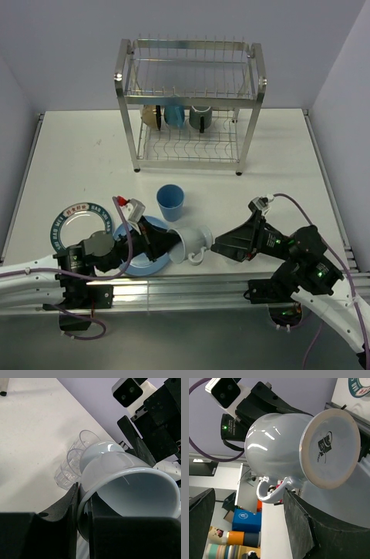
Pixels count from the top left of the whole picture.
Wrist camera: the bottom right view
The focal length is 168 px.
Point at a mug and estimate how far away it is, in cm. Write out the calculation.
Pixel: (286, 455)
Endpoints: (248, 463), (359, 437)
Apparent span = sqrt((359 - 248)**2 + (463 - 437)**2) = 114 px
Real span ~ 11.6 cm
Distance = focal length * real span / apparent span = 168 * 11.6 / 114 = 17.1 cm
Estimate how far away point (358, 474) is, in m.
0.446
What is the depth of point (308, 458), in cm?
13.1
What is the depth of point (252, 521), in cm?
281.4
